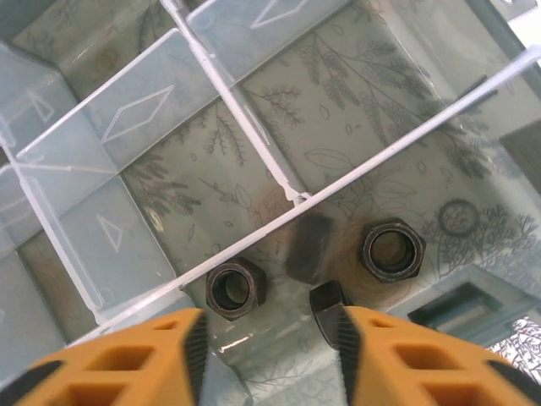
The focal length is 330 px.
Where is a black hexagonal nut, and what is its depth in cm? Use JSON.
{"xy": [235, 288], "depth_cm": 14.9}
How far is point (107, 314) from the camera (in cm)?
10.7
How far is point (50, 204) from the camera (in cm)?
11.2
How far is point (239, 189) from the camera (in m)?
0.16
